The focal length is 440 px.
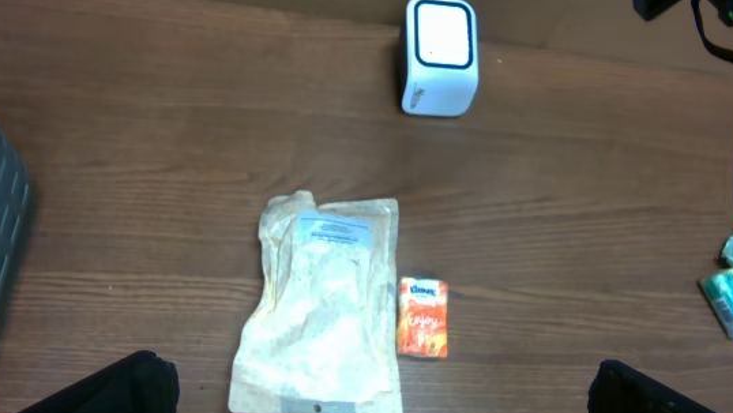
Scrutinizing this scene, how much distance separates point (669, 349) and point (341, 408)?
387 mm

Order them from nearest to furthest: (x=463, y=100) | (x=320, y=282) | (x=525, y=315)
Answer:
(x=320, y=282)
(x=525, y=315)
(x=463, y=100)

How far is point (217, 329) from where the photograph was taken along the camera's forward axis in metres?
0.42

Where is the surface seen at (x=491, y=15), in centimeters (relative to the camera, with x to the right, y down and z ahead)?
(17.3, -26.5, 61.7)

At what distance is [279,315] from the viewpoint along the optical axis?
0.41 meters

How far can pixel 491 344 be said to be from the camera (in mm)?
461

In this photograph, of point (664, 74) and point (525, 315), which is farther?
point (664, 74)

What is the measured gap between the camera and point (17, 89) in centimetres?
49.5

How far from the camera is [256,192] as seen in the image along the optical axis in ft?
1.61

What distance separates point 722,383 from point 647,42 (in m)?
0.48

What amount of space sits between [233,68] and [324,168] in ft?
0.57

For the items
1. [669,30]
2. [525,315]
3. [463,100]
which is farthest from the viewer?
[669,30]

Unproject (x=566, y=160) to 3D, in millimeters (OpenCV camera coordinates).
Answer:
(266, -62, 583)

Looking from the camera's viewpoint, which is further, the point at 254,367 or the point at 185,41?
the point at 185,41

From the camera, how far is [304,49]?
1.925 feet

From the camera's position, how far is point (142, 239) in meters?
0.45

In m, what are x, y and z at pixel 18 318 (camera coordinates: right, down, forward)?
(-0.313, 0.101, 0.399)

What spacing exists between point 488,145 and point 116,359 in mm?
474

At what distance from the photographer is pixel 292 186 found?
19.70 inches

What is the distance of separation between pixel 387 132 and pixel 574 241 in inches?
10.45

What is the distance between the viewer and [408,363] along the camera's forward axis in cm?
43.9

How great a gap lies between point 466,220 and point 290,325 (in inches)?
9.37

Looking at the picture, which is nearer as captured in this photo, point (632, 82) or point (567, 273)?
point (567, 273)
